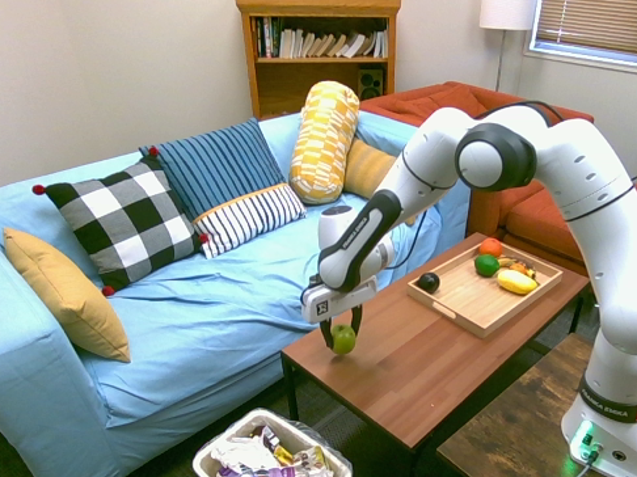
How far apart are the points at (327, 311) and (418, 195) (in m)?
0.402
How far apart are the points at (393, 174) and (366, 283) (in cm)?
37.9
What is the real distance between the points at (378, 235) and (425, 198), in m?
0.108
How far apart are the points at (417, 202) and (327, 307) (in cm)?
38.2
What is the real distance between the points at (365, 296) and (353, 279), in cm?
24.5
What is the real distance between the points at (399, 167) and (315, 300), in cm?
38.6
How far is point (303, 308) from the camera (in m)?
1.187
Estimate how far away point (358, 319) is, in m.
1.292
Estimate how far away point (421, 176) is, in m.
0.905
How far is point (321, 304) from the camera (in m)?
1.188
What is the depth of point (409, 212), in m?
0.943
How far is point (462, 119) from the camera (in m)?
0.851
